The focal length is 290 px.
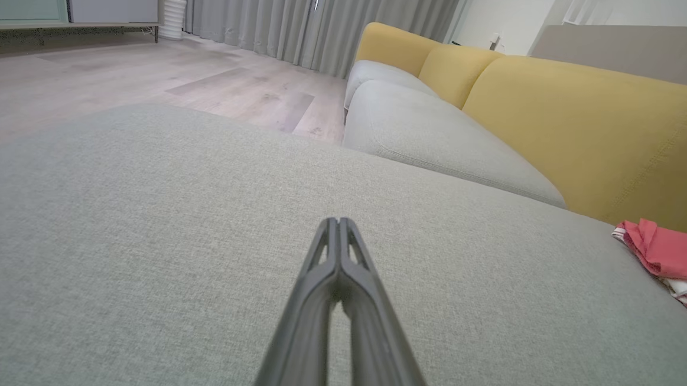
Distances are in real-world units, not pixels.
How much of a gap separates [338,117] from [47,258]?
1.951 meters

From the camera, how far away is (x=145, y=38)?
2.482 meters

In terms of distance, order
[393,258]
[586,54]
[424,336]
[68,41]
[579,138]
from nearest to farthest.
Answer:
[424,336]
[393,258]
[579,138]
[586,54]
[68,41]

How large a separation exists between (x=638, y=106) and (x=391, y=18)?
3.091 metres

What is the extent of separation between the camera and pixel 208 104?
1537 mm

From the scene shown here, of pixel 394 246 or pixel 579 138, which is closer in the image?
pixel 394 246

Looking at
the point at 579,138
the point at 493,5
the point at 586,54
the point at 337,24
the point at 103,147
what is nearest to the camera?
the point at 103,147

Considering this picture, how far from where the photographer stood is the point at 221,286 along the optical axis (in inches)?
7.29

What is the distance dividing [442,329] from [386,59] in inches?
108.34

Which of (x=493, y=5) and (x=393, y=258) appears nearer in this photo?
(x=393, y=258)

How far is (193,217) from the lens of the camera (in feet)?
0.750

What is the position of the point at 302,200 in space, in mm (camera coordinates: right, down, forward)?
(-41, 8, 286)

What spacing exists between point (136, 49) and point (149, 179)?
2.523m

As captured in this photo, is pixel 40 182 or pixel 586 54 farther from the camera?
pixel 586 54

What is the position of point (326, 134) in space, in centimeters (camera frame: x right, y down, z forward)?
(-9.5, -33.4, 165.3)

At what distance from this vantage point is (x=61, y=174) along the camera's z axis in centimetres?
23.5

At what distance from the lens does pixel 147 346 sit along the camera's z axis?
0.146 metres

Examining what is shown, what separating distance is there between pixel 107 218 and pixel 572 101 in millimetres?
1139

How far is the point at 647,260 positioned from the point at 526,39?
1816mm

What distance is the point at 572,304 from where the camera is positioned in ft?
0.871

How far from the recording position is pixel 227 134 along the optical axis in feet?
1.274

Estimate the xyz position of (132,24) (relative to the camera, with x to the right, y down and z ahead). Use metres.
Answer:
(-1.590, -1.273, 2.101)

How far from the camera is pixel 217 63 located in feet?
7.863
